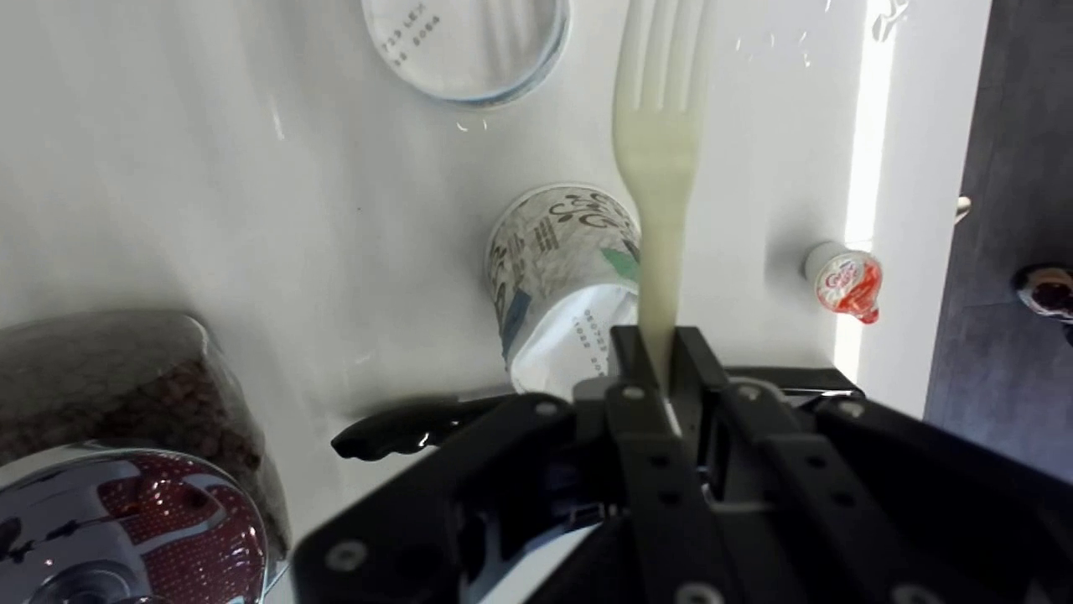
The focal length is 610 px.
What distance is there between the patterned cup at pixel (557, 268) and the small tub at pixel (823, 262)? No need to be exact. Tell me briefly.
Straight line: 16 cm.
For the printed lid, is its width over 2 cm?
Yep
Work out whether the printed lid or the fork is the more distant one. Answer in a sentence.
I'd go with the printed lid.
Quick check: how far is the fork at pixel (658, 168) from the printed lid at pixel (849, 286)? No need to be exact. Answer in a sentence.
I get 20 cm.
Next: the jar or the small tub, which is closer to the camera? Answer in a sentence.
The closer one is the jar.
distance from camera to the patterned cup? No need to be exact. Answer in a sentence.
It's 25 cm away.
